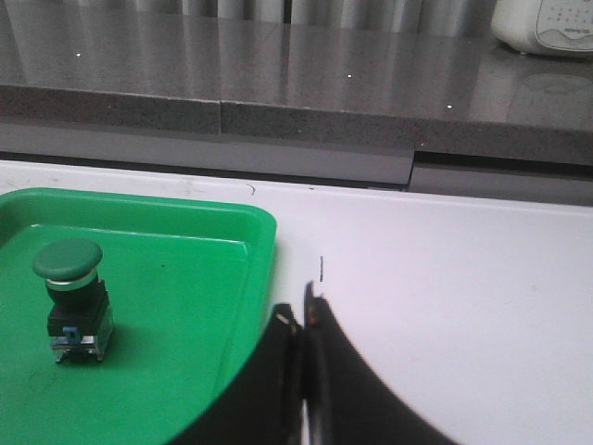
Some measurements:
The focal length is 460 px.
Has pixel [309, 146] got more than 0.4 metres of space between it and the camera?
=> yes
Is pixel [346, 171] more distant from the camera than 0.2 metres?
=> yes
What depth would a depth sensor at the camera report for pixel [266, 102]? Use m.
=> 0.506
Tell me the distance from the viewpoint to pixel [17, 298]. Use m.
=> 0.345
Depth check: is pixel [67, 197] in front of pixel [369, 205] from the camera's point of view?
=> yes
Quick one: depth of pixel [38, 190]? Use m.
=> 0.430
